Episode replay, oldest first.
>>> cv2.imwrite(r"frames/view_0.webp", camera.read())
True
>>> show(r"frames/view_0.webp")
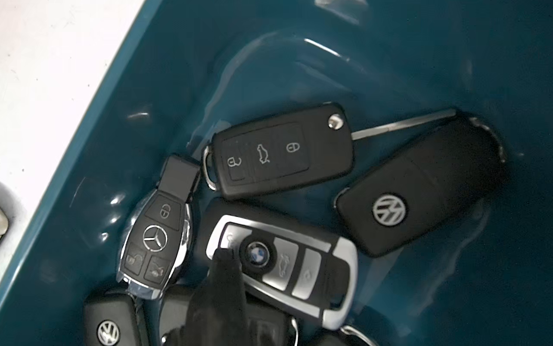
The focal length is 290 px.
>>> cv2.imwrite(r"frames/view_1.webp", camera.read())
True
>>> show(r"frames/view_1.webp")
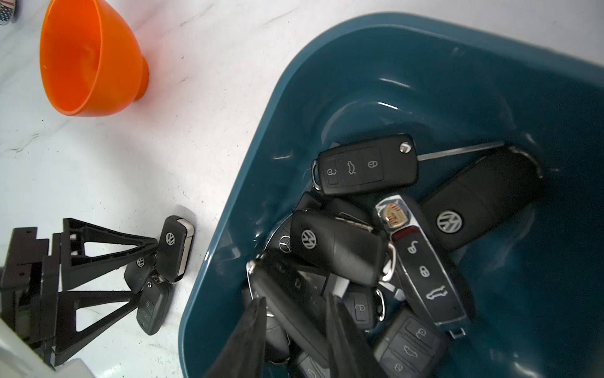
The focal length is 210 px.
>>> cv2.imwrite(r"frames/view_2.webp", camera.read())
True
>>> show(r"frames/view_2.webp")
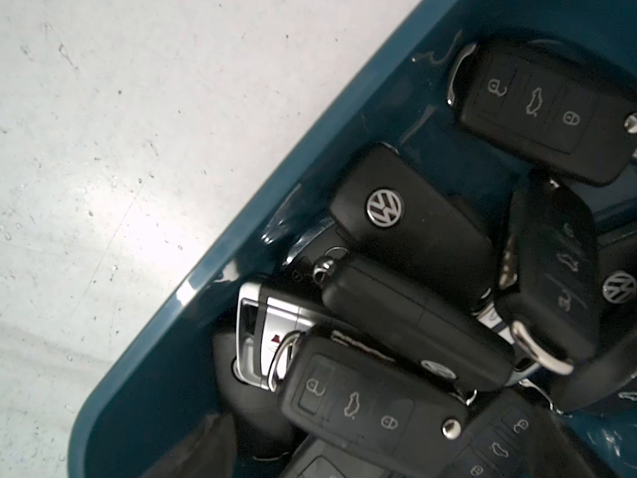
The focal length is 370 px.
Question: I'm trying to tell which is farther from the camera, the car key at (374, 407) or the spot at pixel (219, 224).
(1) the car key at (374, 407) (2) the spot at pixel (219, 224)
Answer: 2

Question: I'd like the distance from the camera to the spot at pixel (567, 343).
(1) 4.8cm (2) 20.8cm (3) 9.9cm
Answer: 3

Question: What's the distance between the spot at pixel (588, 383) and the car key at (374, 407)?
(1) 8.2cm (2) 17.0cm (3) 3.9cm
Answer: 1

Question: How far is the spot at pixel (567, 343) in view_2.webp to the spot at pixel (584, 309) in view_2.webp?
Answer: 1.1cm

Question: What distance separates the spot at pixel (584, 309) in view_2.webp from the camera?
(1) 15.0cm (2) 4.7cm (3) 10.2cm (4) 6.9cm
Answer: 3

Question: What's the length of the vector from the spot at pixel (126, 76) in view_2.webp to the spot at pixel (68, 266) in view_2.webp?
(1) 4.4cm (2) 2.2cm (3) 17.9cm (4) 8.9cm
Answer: 4

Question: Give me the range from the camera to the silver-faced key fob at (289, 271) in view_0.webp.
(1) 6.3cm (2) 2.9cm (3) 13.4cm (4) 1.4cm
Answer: 3

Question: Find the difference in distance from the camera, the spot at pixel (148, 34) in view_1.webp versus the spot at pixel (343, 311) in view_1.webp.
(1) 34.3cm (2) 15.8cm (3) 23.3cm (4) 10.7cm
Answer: 2

